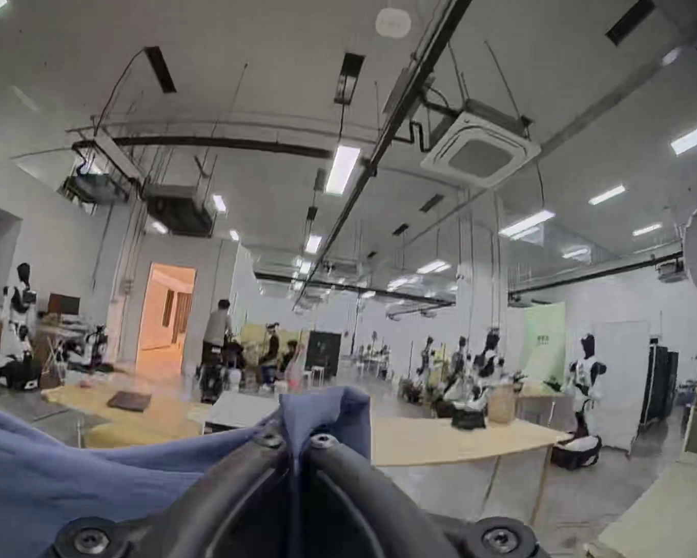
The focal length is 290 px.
Pixel (222, 226) is more remote from the camera than pixel (147, 231) by 3.1 meters.
Pixel (327, 186) is more remote from the camera than pixel (115, 414) by 3.2 meters.
Pixel (387, 93) is more remote from the camera than pixel (488, 496) by 2.5 meters.
Judging by eye, pixel (397, 187) is 7.5 meters from the camera.
The estimated distance from pixel (387, 93) to pixel (397, 187) is 3.2 meters.
